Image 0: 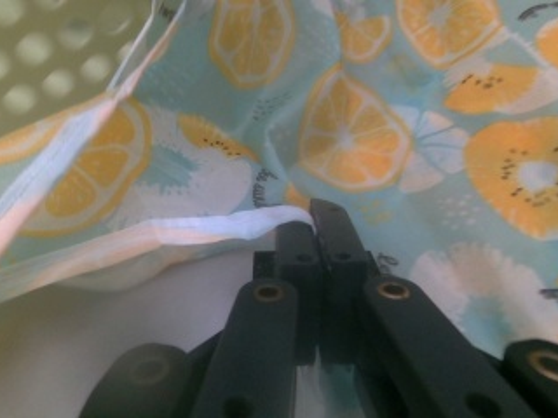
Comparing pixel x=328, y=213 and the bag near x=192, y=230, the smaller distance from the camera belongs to pixel x=328, y=213.
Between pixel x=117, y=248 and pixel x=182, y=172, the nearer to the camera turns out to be pixel x=117, y=248.
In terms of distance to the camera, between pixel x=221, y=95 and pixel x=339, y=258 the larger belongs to pixel x=221, y=95.
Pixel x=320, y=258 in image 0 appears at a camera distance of 85 mm.
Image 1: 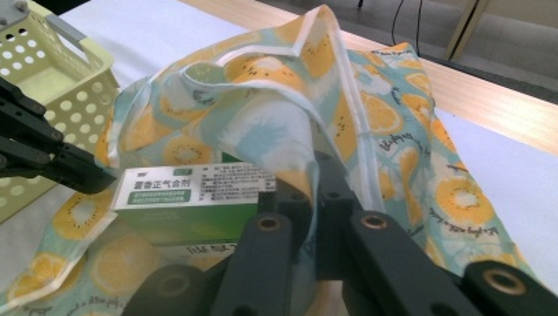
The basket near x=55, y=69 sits 394 mm from the camera.
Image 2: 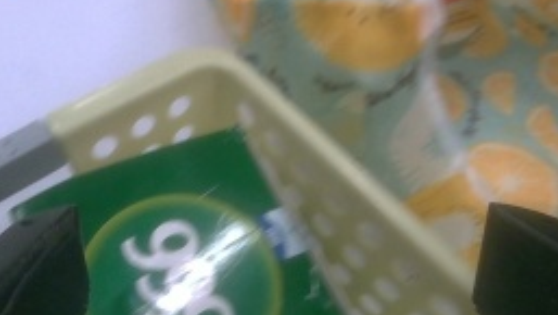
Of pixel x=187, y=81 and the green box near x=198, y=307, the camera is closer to the green box near x=198, y=307.
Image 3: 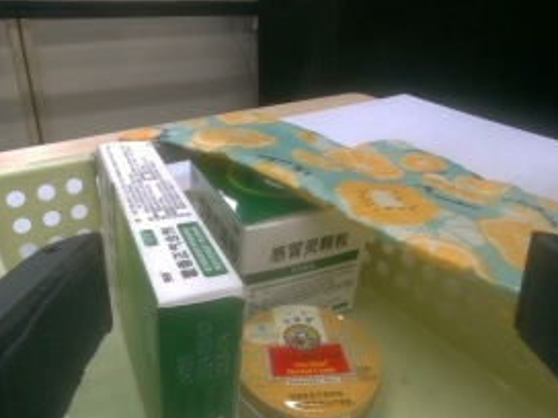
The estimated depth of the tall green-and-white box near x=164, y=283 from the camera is 140 mm.
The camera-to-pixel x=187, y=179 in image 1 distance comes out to 163 mm.
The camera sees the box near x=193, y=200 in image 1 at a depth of 150 mm.
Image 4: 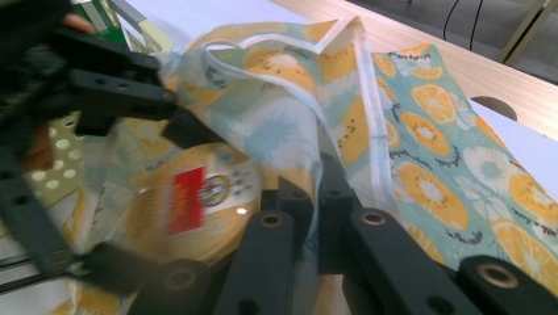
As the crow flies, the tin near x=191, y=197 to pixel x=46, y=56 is 88 mm.
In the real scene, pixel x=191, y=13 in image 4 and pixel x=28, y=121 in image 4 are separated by 358 mm, point to point.
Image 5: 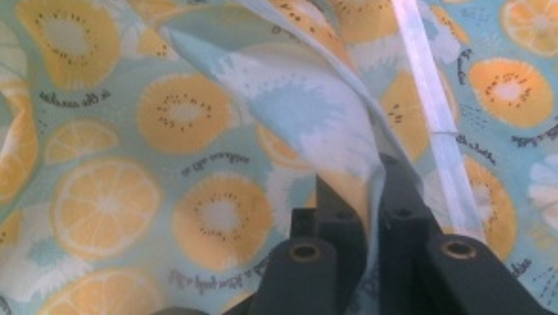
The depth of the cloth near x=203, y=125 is 175 mm.
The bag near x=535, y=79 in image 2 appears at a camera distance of 296 mm.
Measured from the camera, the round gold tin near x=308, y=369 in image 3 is 203 mm away.
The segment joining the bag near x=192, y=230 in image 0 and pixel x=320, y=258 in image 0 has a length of 58 mm.
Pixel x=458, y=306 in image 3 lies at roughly 247 mm from the camera.
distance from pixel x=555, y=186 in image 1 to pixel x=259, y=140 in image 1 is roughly 291 mm
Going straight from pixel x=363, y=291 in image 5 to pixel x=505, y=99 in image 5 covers 184 mm.
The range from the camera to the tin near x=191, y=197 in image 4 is 128 mm.
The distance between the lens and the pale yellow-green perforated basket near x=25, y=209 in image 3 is 232 mm.
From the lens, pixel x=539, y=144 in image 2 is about 268 mm away.
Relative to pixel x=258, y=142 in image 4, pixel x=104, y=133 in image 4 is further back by 35 mm.
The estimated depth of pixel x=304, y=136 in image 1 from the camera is 96 mm.
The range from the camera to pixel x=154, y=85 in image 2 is 156 mm.
